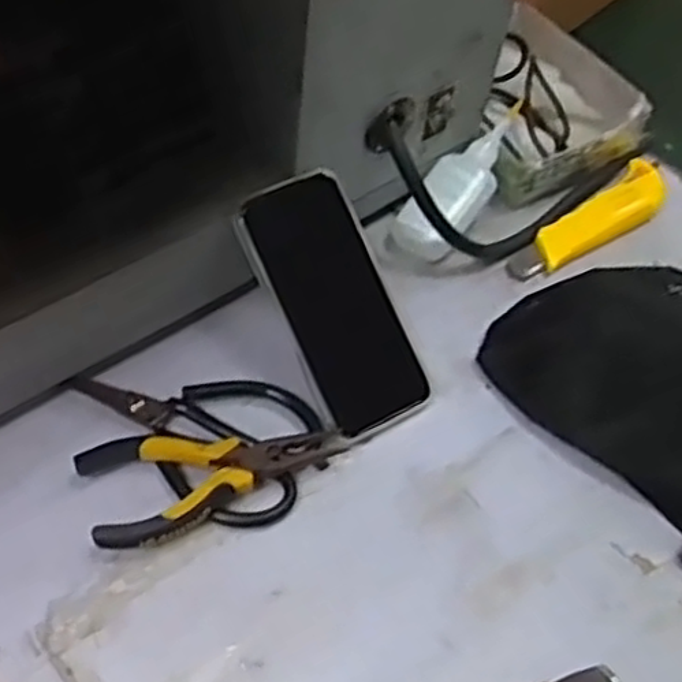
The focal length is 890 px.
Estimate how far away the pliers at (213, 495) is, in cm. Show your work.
Edges: (75, 467), (348, 442)
Physical size parallel to the image plane ≈ 16.6 cm
Size in the image = √((348 - 75)² + (467 - 442)²) = 274 px
Distance = focal length × physical size / size in the image = 890 × 16.6 / 274 = 53.9 cm
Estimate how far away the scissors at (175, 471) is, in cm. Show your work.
Edges: (73, 389), (299, 396)
Physical size parallel to the image plane ≈ 14.3 cm
Size in the image = √((299 - 73)² + (396 - 389)²) = 226 px
Distance = focal length × physical size / size in the image = 890 × 14.3 / 226 = 56.3 cm
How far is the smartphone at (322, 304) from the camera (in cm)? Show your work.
Edges: (279, 184), (387, 424)
Physical size parallel to the image plane ≈ 16.5 cm
Size in the image = √((387 - 279)² + (424 - 184)²) = 263 px
Distance = focal length × physical size / size in the image = 890 × 16.5 / 263 = 55.8 cm
